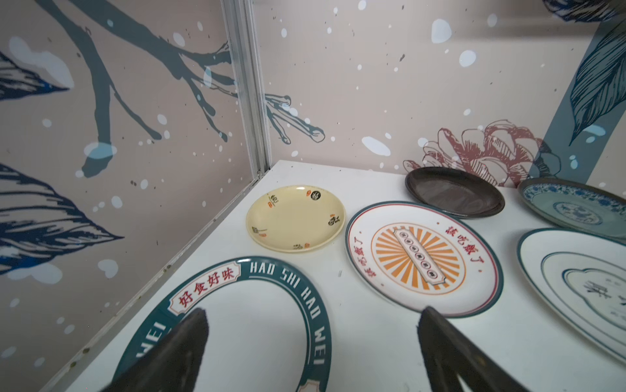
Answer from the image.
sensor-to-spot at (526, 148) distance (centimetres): 40
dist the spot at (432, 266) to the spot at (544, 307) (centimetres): 11
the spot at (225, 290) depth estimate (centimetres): 25
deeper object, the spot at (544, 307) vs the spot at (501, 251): spot at (501, 251)
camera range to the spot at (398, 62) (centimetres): 39
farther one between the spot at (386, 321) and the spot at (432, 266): spot at (432, 266)
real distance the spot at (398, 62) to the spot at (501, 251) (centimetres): 32
